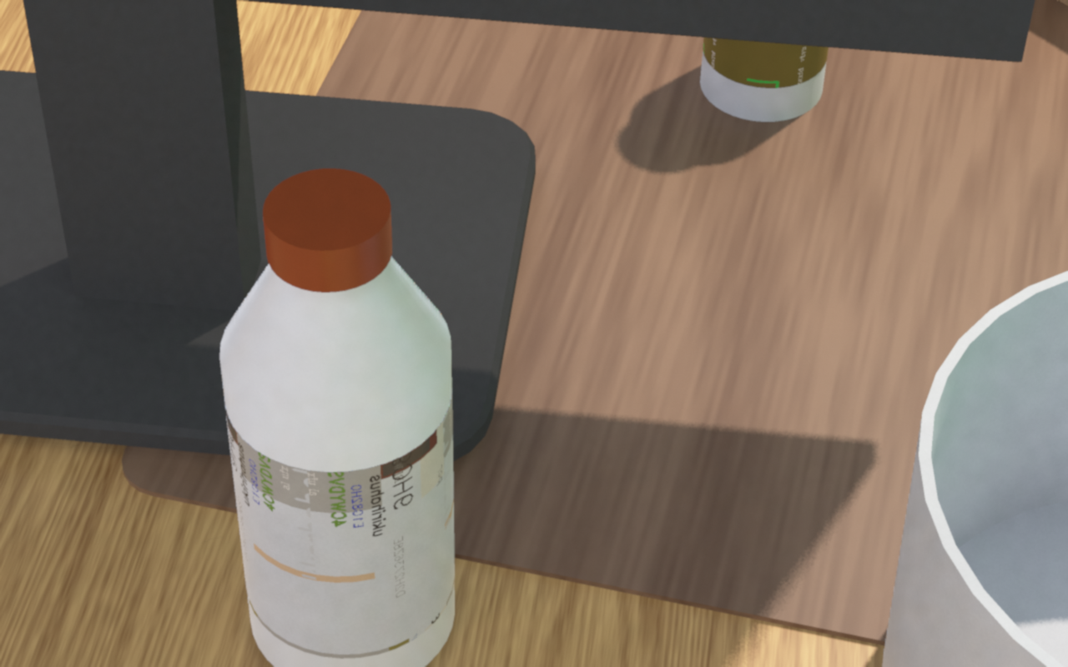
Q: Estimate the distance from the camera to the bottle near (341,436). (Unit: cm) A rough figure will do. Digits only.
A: 52
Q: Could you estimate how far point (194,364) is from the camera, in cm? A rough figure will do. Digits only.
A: 66
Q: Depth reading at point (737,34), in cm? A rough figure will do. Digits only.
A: 62
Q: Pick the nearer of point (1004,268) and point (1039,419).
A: point (1039,419)
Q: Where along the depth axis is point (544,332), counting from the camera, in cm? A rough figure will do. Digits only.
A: 69
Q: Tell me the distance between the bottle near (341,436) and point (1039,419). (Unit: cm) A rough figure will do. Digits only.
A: 21
